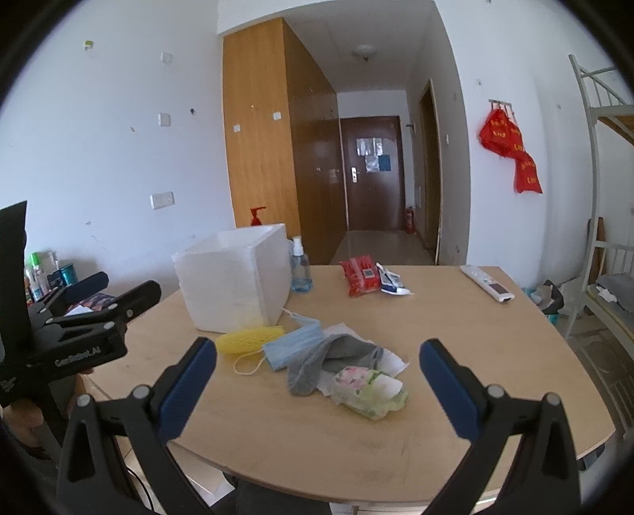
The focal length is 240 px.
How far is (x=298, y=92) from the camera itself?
1.692 meters

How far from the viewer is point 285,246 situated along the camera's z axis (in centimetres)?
50.0

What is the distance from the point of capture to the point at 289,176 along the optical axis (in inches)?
67.72

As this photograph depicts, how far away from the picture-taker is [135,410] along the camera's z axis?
0.053 metres

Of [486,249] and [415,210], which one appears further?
[415,210]

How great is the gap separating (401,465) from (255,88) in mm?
2168

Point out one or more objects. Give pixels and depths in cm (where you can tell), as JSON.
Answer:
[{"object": "small tube", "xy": [390, 283], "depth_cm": 50.7}, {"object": "blue face mask", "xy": [295, 346], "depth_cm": 33.5}, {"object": "yellow foam net", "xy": [250, 340]}, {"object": "spray bottle", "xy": [301, 269], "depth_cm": 54.2}, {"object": "wooden table", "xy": [489, 340], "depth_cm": 31.5}, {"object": "remote", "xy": [491, 283], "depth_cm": 44.8}]

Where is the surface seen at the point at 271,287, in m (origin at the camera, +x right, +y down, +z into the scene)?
(-0.081, 0.031, 0.420)

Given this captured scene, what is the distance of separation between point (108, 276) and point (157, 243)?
381mm

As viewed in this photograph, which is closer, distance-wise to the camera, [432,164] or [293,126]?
[293,126]

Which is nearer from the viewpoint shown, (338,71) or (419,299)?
(419,299)

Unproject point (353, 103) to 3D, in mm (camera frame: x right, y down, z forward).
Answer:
(604, -2823, 3381)

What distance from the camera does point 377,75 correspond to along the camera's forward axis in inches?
101.15

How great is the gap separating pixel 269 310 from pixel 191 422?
9.02 inches

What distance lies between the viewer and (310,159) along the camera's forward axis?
2.042 metres

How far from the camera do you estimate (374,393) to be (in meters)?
0.234

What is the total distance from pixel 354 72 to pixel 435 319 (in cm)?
353.1

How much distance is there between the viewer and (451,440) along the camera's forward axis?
182mm
